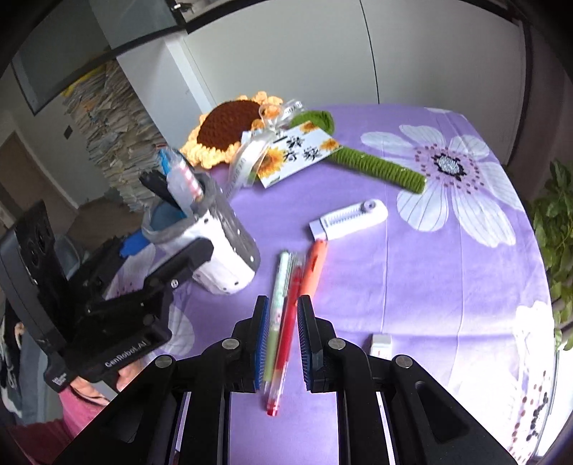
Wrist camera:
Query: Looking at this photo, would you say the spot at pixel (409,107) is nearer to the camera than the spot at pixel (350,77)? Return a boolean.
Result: True
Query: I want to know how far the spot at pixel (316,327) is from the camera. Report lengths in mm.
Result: 88 millimeters
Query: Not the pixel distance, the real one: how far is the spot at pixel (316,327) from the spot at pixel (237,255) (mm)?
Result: 107 millimeters
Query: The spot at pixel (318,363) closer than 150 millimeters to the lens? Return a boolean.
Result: True
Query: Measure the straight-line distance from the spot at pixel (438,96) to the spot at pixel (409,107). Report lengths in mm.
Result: 262 millimeters
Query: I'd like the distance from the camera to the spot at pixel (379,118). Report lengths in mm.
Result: 319 millimeters
